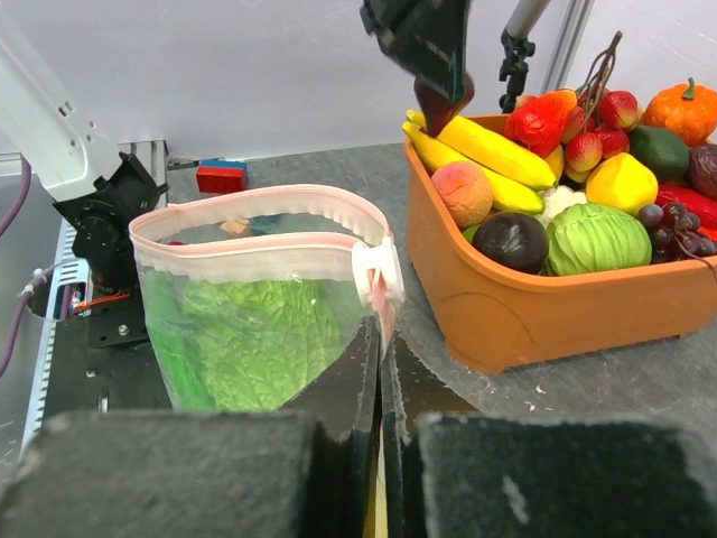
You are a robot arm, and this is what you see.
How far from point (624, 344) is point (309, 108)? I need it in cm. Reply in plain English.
The vector from point (309, 108) to point (624, 344) has a length of 60.8 cm.
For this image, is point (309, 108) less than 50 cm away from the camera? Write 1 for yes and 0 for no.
0
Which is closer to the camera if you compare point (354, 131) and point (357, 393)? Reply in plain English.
Between point (354, 131) and point (357, 393), the one more in the foreground is point (357, 393).
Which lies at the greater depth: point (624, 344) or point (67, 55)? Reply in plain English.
Between point (624, 344) and point (67, 55), the object deeper in the scene is point (67, 55).
